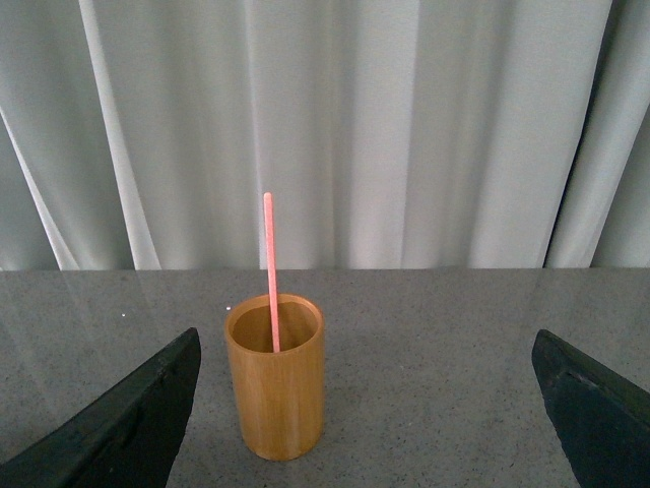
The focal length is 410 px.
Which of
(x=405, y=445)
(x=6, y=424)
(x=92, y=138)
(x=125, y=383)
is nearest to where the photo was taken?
(x=125, y=383)

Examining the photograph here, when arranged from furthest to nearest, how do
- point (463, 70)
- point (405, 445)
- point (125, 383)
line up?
point (463, 70)
point (405, 445)
point (125, 383)

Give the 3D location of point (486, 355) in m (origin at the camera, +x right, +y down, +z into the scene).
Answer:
(0.194, 0.127, 0.484)

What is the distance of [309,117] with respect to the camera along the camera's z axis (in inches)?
21.01

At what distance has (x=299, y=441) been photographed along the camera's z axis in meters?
0.363

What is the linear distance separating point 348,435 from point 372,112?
39.0 centimetres

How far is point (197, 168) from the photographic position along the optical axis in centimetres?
59.4

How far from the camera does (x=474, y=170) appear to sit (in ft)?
1.941

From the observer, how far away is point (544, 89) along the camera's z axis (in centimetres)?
51.9

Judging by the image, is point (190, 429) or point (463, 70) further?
point (463, 70)

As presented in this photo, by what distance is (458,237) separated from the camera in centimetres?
65.0

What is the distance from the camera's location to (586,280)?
62.0 cm

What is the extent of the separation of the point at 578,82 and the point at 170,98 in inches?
20.75

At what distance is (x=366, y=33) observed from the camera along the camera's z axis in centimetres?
48.8

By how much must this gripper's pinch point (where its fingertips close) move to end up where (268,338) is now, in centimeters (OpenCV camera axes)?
(-6.2, 6.1, 27.9)

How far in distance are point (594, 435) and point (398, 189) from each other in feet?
1.680

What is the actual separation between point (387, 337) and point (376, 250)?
165mm

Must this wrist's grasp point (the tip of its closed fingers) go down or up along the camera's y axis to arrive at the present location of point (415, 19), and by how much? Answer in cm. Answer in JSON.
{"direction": "up", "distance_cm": 29.0}

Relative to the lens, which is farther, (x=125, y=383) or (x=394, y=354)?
(x=394, y=354)

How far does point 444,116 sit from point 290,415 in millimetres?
418

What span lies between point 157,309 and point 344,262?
29.2cm

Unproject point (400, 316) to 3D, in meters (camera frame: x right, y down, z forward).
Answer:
(0.101, 0.091, 0.547)

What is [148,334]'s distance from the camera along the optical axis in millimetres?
520

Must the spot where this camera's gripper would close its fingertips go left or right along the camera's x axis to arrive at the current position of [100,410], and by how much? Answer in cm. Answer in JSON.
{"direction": "left", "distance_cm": 4.8}

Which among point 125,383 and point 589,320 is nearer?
point 125,383

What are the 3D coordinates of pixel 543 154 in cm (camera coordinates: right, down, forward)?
(30.5, -13.3, 56.1)

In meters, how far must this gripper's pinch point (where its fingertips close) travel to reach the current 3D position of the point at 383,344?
0.417
